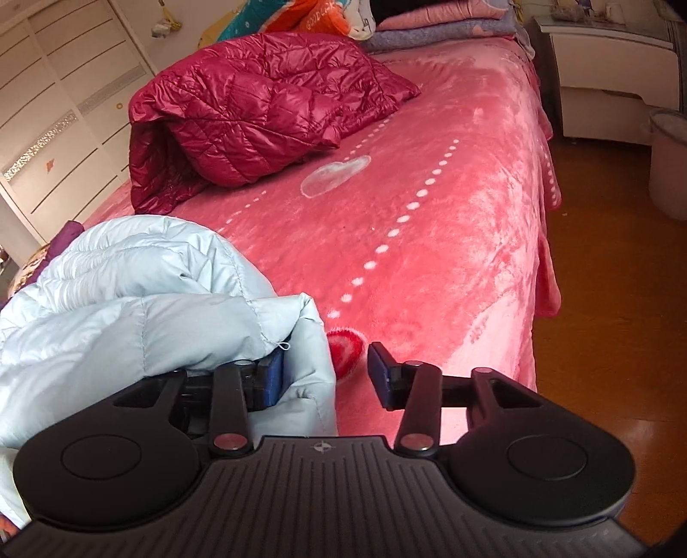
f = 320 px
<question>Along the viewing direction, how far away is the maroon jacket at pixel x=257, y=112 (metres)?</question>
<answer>0.311 metres.</answer>
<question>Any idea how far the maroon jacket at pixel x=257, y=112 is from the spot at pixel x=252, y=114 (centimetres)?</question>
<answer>approx 0.6 centimetres</answer>
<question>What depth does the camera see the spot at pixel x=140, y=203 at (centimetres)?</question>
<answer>Roughly 40.9 centimetres.</answer>
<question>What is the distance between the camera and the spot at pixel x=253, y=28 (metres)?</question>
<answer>Maybe 0.821 metres.</answer>
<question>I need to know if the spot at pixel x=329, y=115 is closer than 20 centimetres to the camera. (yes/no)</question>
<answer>no</answer>
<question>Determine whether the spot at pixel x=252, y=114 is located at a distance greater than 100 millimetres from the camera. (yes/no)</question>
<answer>yes</answer>
